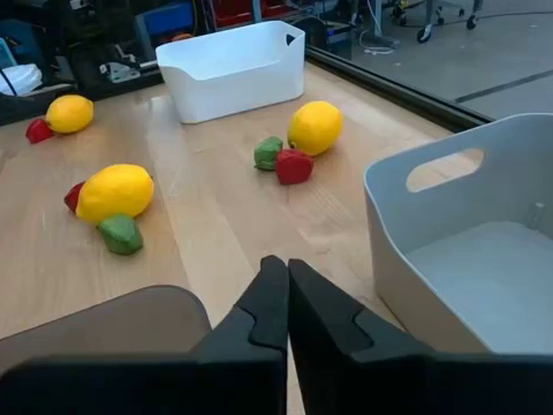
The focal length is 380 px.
**If we want the yellow lemon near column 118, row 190 and the red pepper near column 294, row 163 less likely to touch, which way should the yellow lemon be nudged sideways in the picture, right or left?**
Left.

**If the yellow lemon were pushed directly away from the red pepper near column 294, row 163, would it move to the left or right in the image?**
Left.

